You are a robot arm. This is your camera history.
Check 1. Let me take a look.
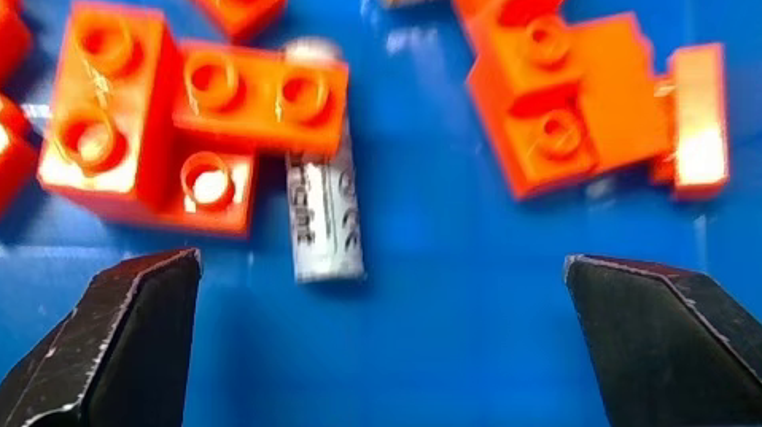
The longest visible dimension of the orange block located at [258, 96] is 3 centimeters.
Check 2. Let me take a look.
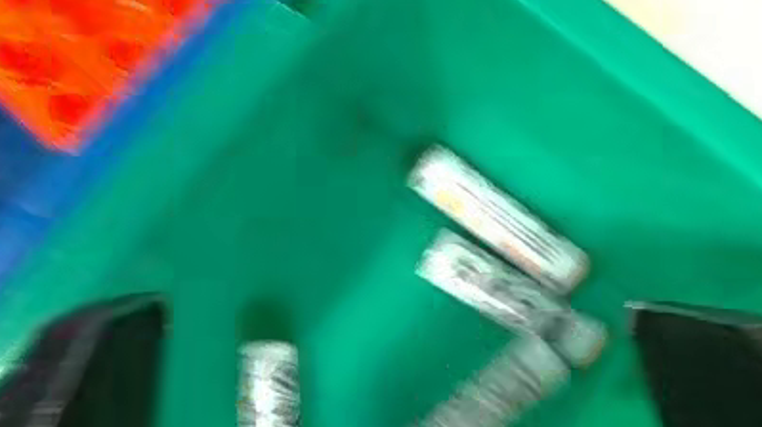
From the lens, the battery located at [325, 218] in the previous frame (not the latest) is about 11 centimeters away.
